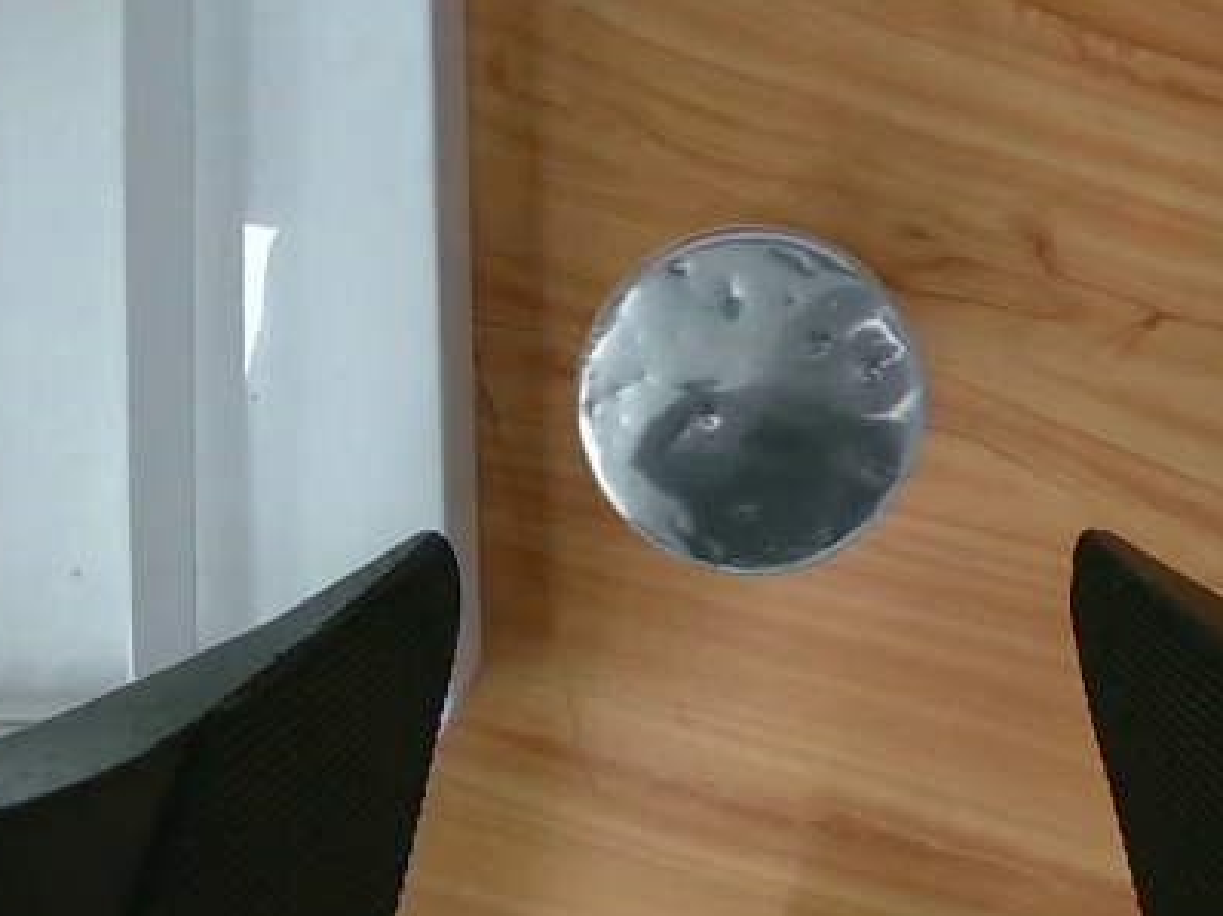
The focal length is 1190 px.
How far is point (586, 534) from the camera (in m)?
0.344
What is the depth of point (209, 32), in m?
0.321
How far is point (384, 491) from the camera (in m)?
0.336
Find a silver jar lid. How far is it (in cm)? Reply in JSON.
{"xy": [749, 381], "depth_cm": 19.0}
